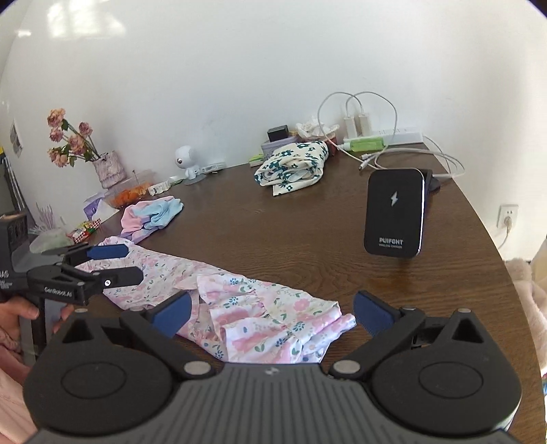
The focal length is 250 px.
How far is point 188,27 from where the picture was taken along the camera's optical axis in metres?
0.61

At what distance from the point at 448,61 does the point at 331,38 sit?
330mm

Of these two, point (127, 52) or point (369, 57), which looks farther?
point (127, 52)

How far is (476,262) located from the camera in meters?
0.21

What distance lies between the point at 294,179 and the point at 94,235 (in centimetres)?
72.1

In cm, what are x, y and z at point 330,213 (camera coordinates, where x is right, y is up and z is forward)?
(8.9, 2.9, 39.2)

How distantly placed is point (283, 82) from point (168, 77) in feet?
1.43

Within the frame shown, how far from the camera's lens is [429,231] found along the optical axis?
0.919ft

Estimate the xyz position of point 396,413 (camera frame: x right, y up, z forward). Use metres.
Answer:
(0.024, -0.035, 0.035)

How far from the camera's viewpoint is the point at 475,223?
258 mm

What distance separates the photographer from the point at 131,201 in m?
0.94

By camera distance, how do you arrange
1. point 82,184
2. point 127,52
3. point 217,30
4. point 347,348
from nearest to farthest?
1. point 347,348
2. point 217,30
3. point 127,52
4. point 82,184

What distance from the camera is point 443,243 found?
25.3 cm

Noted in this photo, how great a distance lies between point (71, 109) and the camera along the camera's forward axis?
37.98 inches

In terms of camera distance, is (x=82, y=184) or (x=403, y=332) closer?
(x=403, y=332)

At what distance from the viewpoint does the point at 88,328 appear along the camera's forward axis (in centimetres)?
6.0

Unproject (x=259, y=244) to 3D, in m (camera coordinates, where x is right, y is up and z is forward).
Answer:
(-0.020, -0.019, 0.373)

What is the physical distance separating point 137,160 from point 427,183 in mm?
1105

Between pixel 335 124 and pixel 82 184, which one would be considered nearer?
pixel 335 124

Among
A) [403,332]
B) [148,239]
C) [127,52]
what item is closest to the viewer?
[403,332]

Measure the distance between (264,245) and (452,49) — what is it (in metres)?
0.71

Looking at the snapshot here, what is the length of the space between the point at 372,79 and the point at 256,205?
476 millimetres

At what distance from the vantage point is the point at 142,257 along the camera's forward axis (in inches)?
15.82
